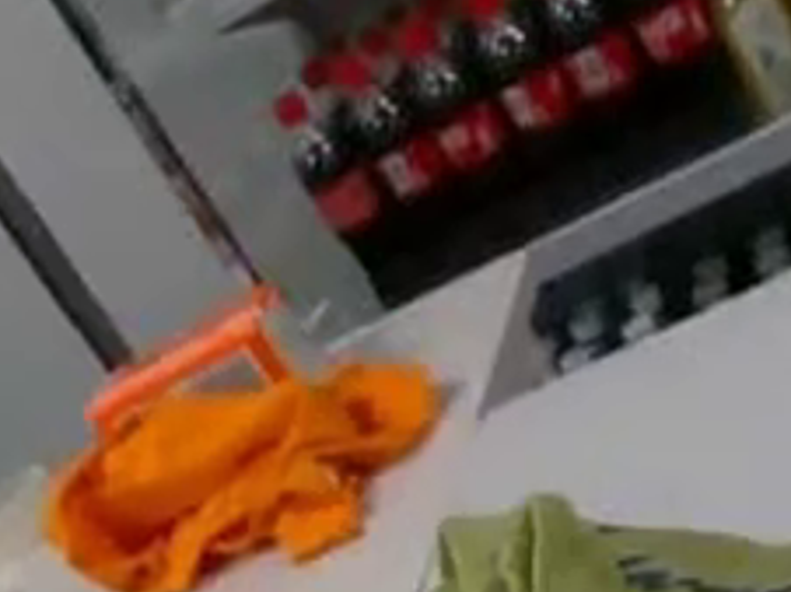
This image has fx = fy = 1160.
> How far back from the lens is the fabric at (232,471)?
70.4 cm
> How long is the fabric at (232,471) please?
24.9 cm
